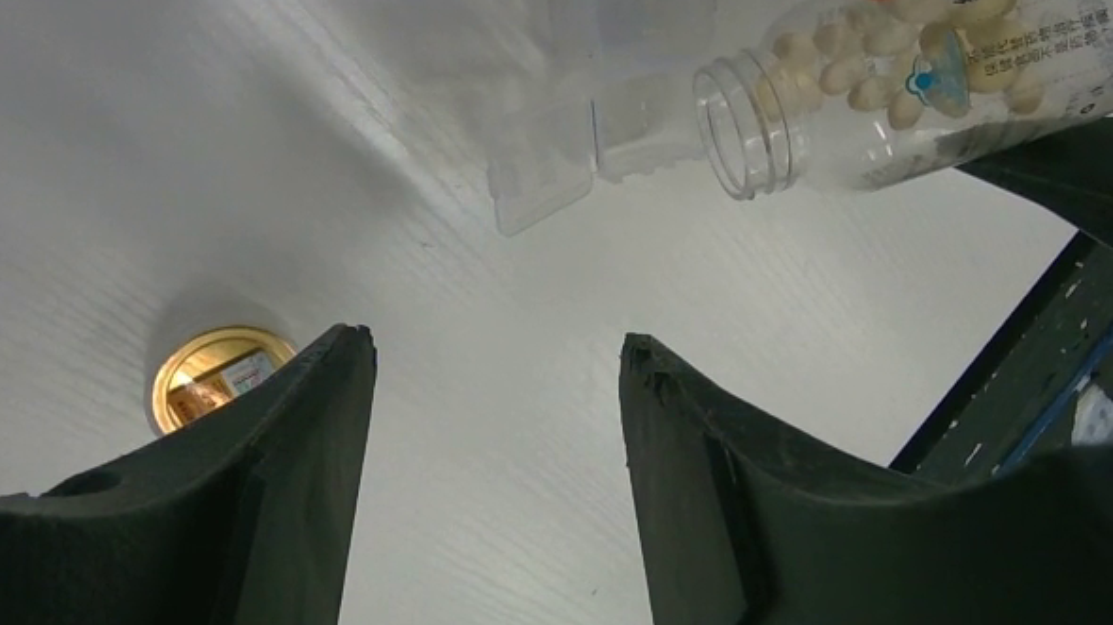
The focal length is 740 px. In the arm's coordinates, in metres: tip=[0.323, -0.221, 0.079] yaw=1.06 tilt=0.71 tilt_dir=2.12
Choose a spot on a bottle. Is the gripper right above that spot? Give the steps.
Bottle: pixel (934, 63)
Spot straight below the gripper: (405, 264)
Error right in the picture ~ 0.096 m
Error up in the picture ~ 0.055 m
Picture right, in the arm's axes = (cos(yaw), sin(yaw)) = (cos(1.06), sin(1.06)) = (0.489, 0.872)
Picture up, in the arm's axes = (-sin(yaw), cos(yaw)) = (-0.872, 0.489)
Move = error right * picture right + error up * picture up = 0.096 * (0.489, 0.872) + 0.055 * (-0.872, 0.489) = (-0.001, 0.111) m
Target = tip + move = (0.323, -0.221) + (-0.001, 0.111) = (0.322, -0.110) m
Distance to move = sqrt((-0.001)**2 + 0.111**2) = 0.111 m
Lined up (within 0.02 m)? 0.111 >= 0.02, so no
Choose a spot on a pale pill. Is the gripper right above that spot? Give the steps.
Pale pill: pixel (842, 72)
Spot straight below the gripper: (405, 264)
Error right in the picture ~ 0.083 m
Error up in the picture ~ 0.053 m
Picture right, in the arm's axes = (cos(yaw), sin(yaw)) = (cos(1.06), sin(1.06)) = (0.489, 0.872)
Picture up, in the arm's axes = (-sin(yaw), cos(yaw)) = (-0.872, 0.489)
Move = error right * picture right + error up * picture up = 0.083 * (0.489, 0.872) + 0.053 * (-0.872, 0.489) = (-0.006, 0.098) m
Target = tip + move = (0.323, -0.221) + (-0.006, 0.098) = (0.317, -0.123) m
Distance to move = sqrt((-0.006)**2 + 0.098**2) = 0.098 m
Lined up (within 0.02 m)? 0.098 >= 0.02, so no
